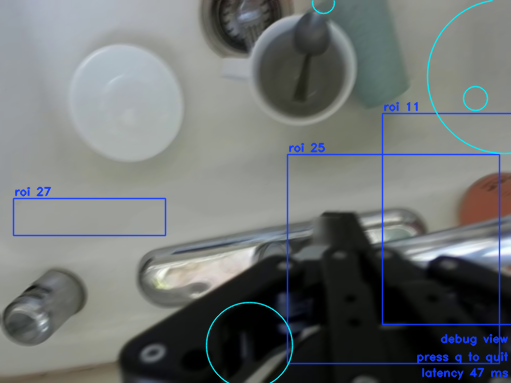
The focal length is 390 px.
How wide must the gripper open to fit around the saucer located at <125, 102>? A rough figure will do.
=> roughly 6 inches
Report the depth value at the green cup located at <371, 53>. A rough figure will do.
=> roughly 17 inches
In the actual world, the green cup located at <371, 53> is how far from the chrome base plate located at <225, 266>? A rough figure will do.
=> roughly 11 inches
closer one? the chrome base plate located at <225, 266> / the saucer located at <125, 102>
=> the chrome base plate
